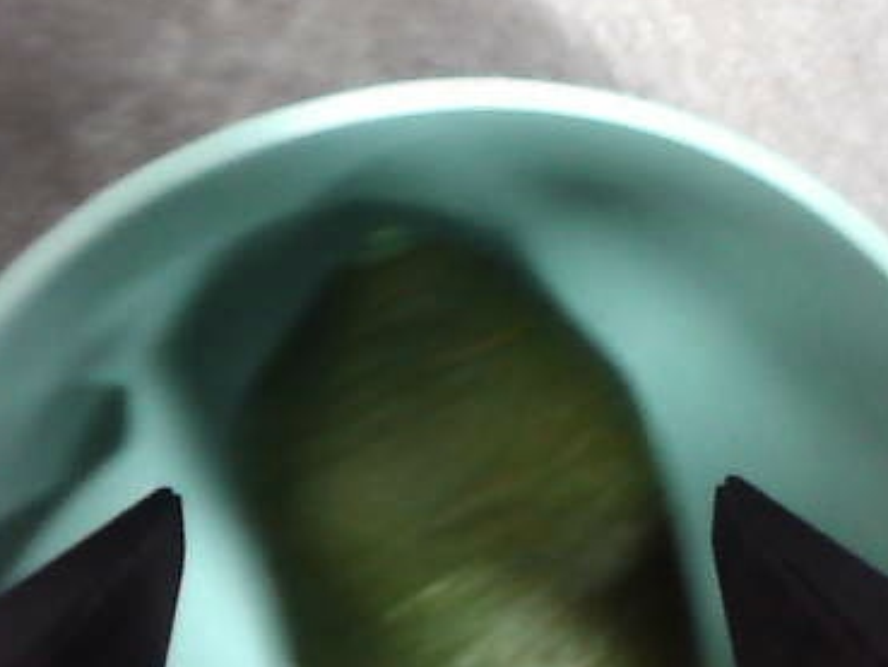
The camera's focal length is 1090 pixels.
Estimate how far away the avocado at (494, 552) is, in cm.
11.8
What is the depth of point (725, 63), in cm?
16.4
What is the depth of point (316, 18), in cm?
15.5
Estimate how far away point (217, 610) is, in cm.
15.7
